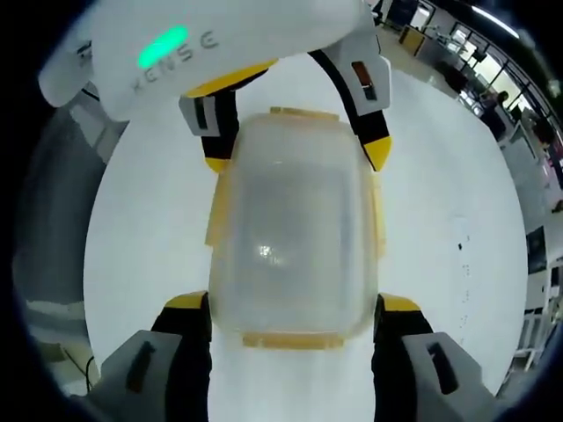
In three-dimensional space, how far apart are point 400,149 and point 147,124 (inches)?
16.4 inches.
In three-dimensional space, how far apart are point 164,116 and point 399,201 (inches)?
14.9 inches.
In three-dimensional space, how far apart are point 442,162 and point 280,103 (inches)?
11.8 inches.
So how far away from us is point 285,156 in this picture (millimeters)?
150 millimeters.
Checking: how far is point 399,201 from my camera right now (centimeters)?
20.6 centimeters.
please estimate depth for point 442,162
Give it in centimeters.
24.1 centimeters.
